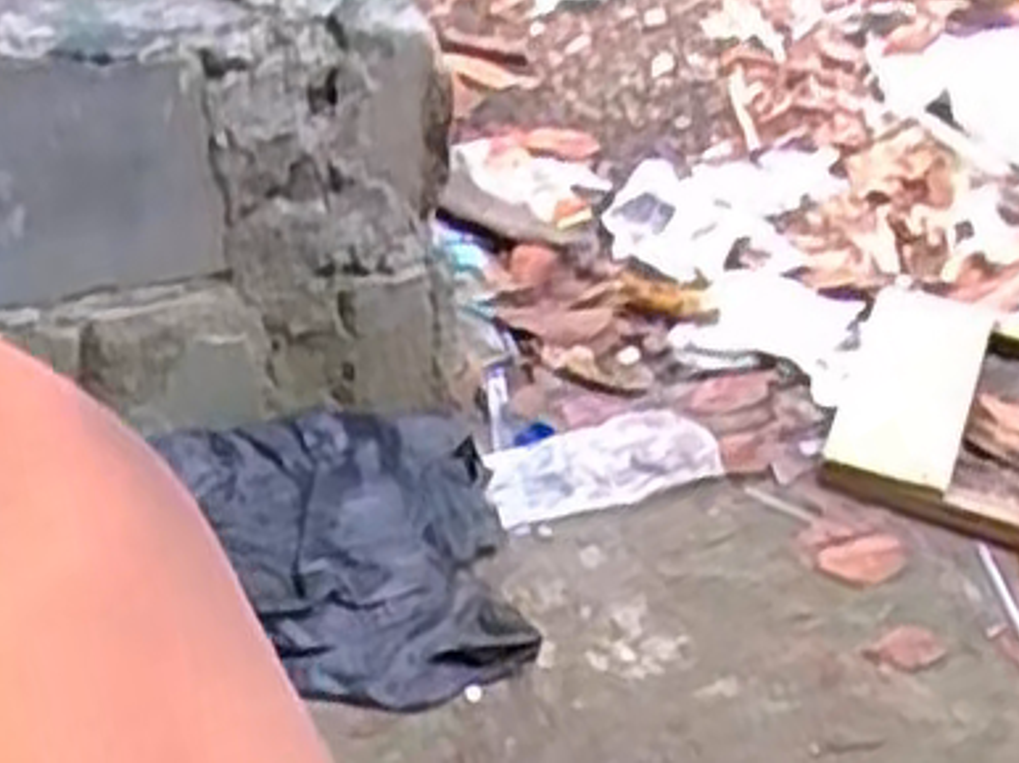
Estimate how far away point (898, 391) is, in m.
1.595
